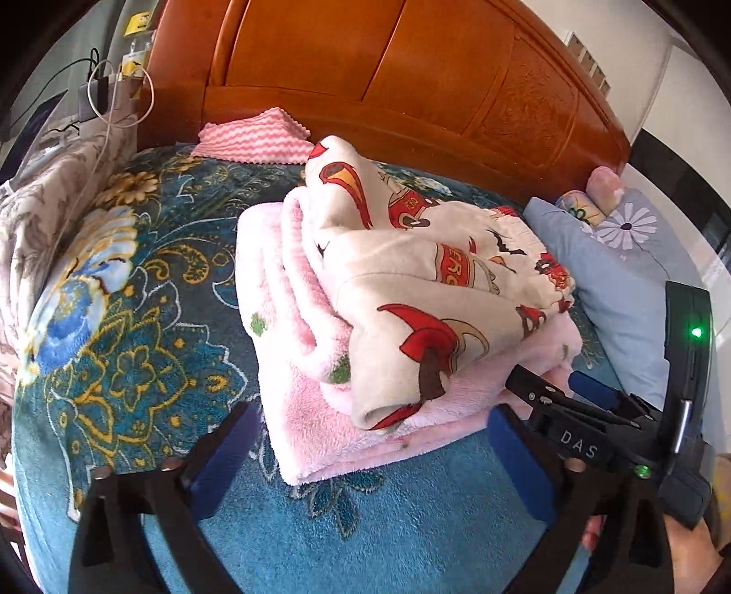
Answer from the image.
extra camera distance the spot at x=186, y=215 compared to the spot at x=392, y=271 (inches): 4.9
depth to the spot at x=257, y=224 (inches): 7.9
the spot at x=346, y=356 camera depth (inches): 4.5
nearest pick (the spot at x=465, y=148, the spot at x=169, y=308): spot at x=169, y=308
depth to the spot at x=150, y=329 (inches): 6.2
